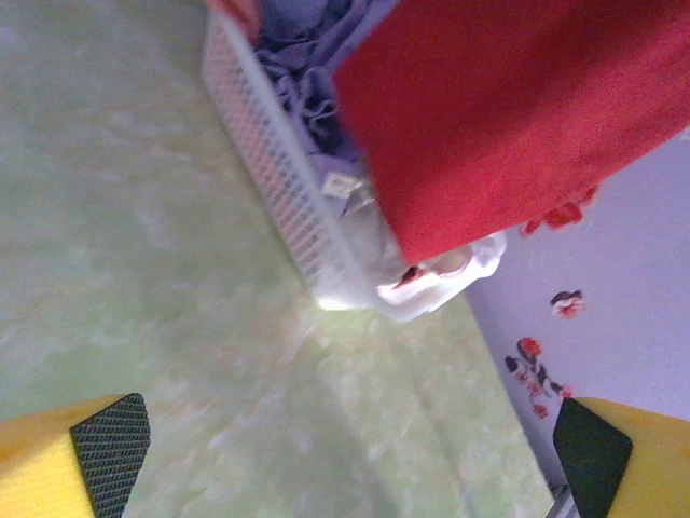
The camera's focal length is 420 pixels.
The depth of the lavender shirt at pixel (x=307, y=55) is 388 mm.
The distance from the camera to the spot at (x=465, y=322) is 564 mm.
Between the spot at (x=500, y=138) and the spot at (x=381, y=368), the object deeper in the scene is the spot at (x=381, y=368).
The distance between the lens and the spot at (x=637, y=77) is 206 mm.
The estimated depth of the spot at (x=435, y=290) from the camera is 374 mm.
From the lens, the spot at (x=466, y=411) is about 494 mm away.
